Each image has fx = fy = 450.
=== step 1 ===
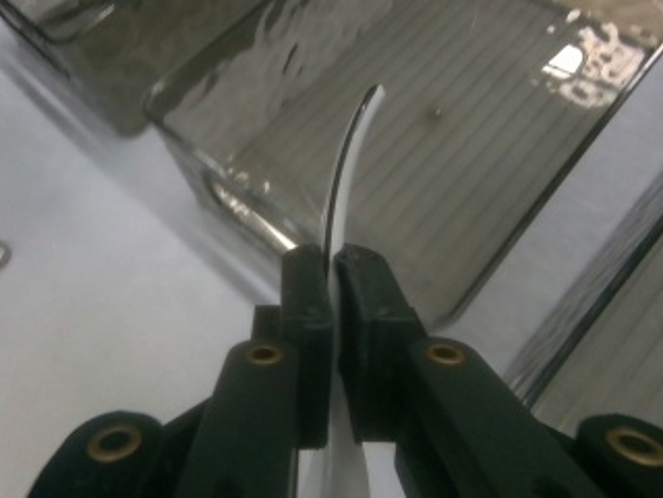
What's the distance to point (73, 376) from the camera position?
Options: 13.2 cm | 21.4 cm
21.4 cm
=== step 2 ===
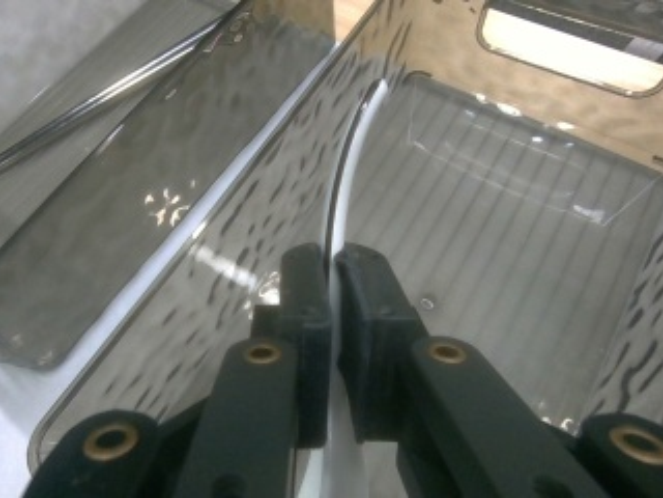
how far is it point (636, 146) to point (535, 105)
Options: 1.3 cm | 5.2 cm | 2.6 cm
5.2 cm
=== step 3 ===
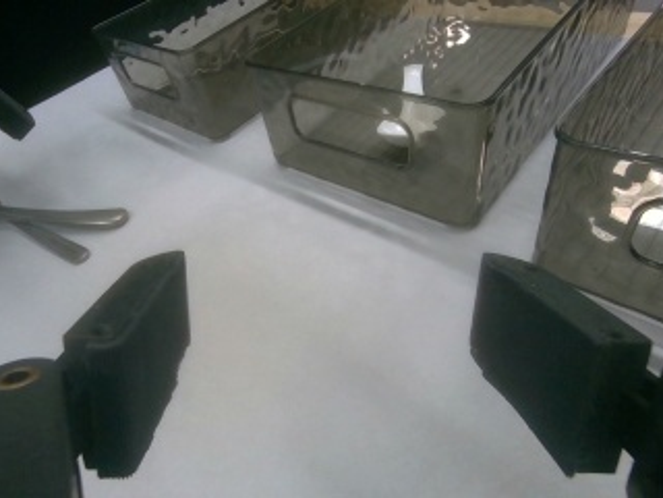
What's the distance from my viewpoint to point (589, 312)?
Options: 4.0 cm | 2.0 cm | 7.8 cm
7.8 cm
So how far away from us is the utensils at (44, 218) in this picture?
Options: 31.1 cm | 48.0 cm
31.1 cm
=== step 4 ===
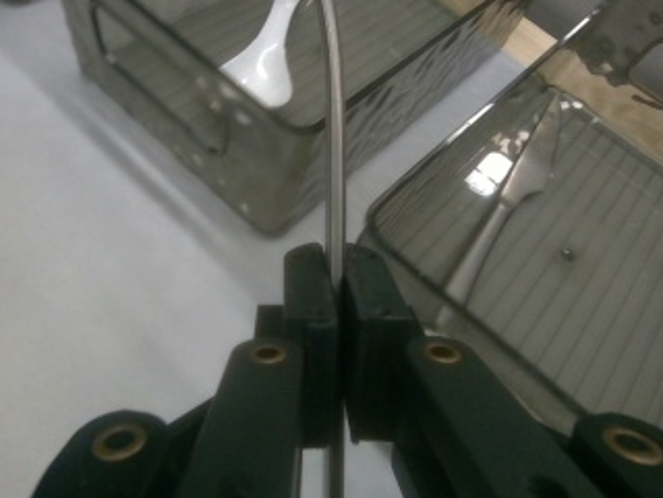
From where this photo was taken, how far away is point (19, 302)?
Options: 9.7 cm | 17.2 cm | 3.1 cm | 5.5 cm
17.2 cm
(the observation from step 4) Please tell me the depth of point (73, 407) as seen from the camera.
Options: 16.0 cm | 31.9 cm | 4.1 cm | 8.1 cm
16.0 cm
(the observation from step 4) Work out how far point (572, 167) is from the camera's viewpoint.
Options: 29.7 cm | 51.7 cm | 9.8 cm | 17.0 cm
29.7 cm
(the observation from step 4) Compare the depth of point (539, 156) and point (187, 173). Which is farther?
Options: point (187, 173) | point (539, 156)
point (539, 156)
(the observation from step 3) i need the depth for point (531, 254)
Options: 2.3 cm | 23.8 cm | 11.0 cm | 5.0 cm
23.8 cm
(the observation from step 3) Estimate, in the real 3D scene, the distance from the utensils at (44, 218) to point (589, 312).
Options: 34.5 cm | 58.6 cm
34.5 cm
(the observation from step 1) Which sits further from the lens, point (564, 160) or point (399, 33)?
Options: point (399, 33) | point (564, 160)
point (399, 33)
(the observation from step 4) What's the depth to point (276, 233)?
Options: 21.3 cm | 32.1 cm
21.3 cm
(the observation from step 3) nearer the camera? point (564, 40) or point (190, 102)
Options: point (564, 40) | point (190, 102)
point (564, 40)
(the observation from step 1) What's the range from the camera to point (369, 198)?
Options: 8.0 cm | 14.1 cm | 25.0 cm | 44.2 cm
25.0 cm
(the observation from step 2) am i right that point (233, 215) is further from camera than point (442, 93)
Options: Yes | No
No
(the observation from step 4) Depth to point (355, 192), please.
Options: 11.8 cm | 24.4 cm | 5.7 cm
24.4 cm
